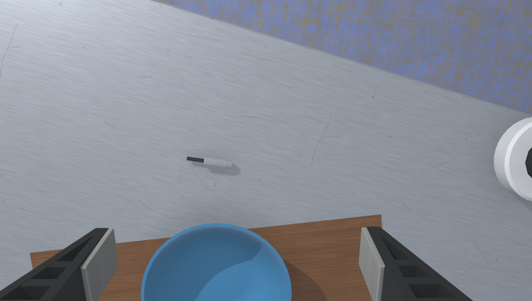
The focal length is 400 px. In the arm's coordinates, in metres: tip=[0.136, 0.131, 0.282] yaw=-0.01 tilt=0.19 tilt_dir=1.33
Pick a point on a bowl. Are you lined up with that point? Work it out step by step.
Bowl: pixel (216, 267)
Where the gripper would land: (244, 147)
Offset right in the picture ~ -0.032 m
Offset up in the picture ~ -0.129 m
Picture right, in the arm's axes = (cos(yaw), sin(yaw)) = (cos(-0.01), sin(-0.01)) = (1.000, -0.010)
Picture up, in the arm's axes = (-sin(yaw), cos(yaw)) = (0.010, 1.000)
Move = offset right * picture right + offset up * picture up = -0.032 * (1.000, -0.010) + (-0.129) * (0.010, 1.000) = (-0.033, -0.129) m
New position = tip + move = (0.136, 0.131) + (-0.033, -0.129) = (0.103, 0.002) m
Distance to move = sqrt((-0.033)**2 + (-0.129)**2) = 0.133 m
Lined up (within 0.02 m)? 0.133 >= 0.02, so no
